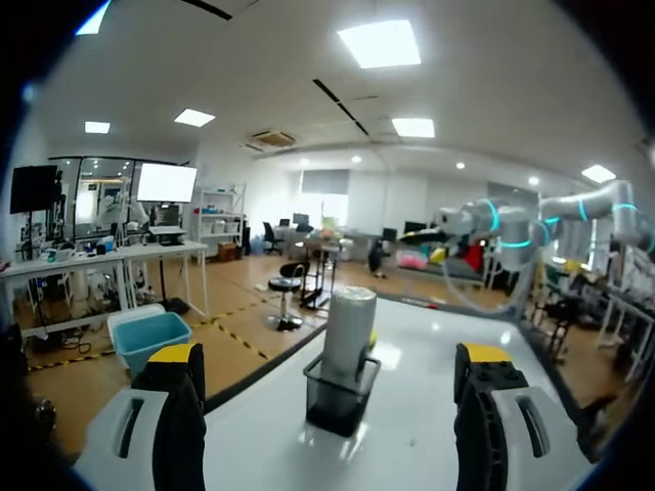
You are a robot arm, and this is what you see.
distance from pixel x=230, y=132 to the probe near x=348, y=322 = 443.5 cm
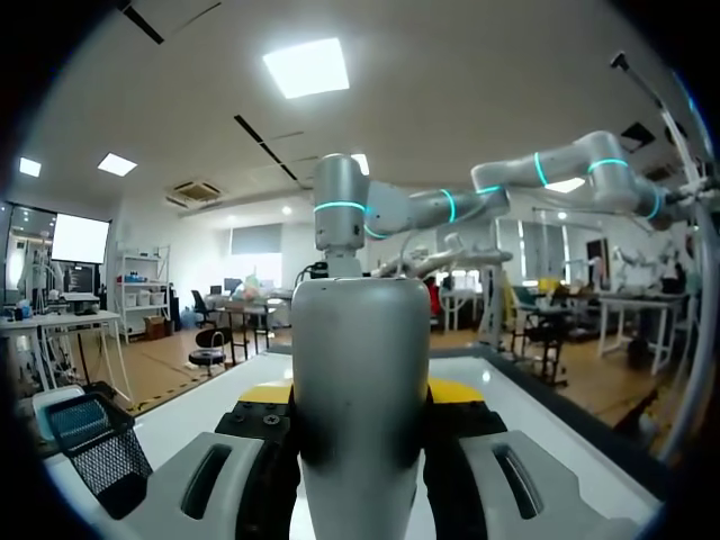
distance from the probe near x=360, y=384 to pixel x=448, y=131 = 291.8 cm
